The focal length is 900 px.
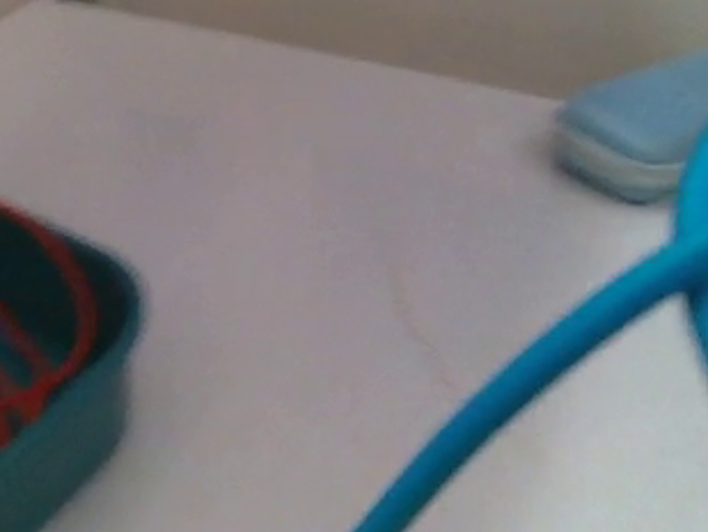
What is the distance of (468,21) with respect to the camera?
689 mm

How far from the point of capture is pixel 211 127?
56.9 centimetres

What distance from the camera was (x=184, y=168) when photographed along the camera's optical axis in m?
0.529

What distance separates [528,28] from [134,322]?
45.3cm

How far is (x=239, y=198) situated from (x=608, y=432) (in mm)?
233

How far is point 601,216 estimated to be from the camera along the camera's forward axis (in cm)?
51.7

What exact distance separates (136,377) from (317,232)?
14.1cm

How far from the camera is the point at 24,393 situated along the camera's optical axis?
35.2cm

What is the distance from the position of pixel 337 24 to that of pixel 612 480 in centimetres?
46.5

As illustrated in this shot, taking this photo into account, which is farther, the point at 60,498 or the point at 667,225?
the point at 667,225

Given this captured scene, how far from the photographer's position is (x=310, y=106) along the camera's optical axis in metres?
0.600

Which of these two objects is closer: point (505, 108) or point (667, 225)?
point (667, 225)

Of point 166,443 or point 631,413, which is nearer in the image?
point 166,443

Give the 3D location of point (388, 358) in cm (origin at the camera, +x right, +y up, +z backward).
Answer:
(1.4, -4.2, -41.2)

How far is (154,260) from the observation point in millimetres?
456

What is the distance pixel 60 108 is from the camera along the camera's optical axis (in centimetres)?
57.7

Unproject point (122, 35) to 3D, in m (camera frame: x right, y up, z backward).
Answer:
(-0.178, 0.178, -0.677)
